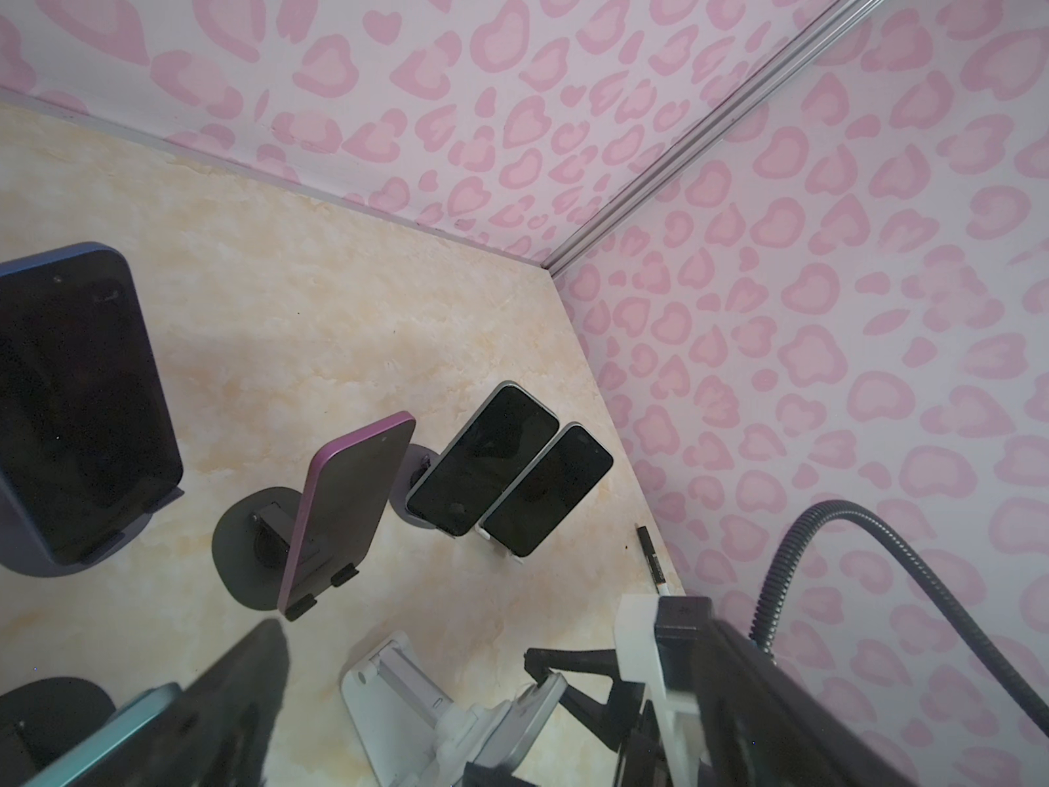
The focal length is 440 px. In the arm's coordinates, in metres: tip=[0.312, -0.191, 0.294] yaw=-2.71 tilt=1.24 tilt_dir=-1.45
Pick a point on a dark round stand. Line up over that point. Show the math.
Dark round stand: pixel (14, 736)
Spot straight below the gripper: (167, 719)
Error right in the image ~ -0.066 m
Error up in the image ~ -0.008 m
Image right, in the arm's axes = (cos(yaw), sin(yaw)) = (cos(-2.71), sin(-2.71)) = (-0.908, -0.418)
Image up, in the arm's axes = (-sin(yaw), cos(yaw)) = (0.418, -0.908)
Move = error right * image right + error up * image up = -0.066 * (-0.908, -0.418) + (-0.008) * (0.418, -0.908) = (0.057, 0.035) m
New position = tip + move = (0.312, -0.191) + (0.057, 0.035) = (0.369, -0.156) m
Length of the move = sqrt(0.057**2 + 0.035**2) = 0.067 m
Lined up already (within 0.02 m)? 0.067 >= 0.02, so no
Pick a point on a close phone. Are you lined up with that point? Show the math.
Close phone: pixel (560, 477)
Spot straight below the gripper: (167, 719)
Error right in the image ~ 0.267 m
Error up in the image ~ 0.196 m
Image right, in the arm's axes = (cos(yaw), sin(yaw)) = (cos(-2.71), sin(-2.71)) = (-0.908, -0.418)
Image up, in the arm's axes = (-sin(yaw), cos(yaw)) = (0.418, -0.908)
Move = error right * image right + error up * image up = 0.267 * (-0.908, -0.418) + 0.196 * (0.418, -0.908) = (-0.161, -0.290) m
New position = tip + move = (0.312, -0.191) + (-0.161, -0.290) = (0.151, -0.481) m
Length of the move = sqrt((-0.161)**2 + (-0.290)**2) = 0.332 m
Lined up (within 0.02 m)? 0.332 >= 0.02, so no
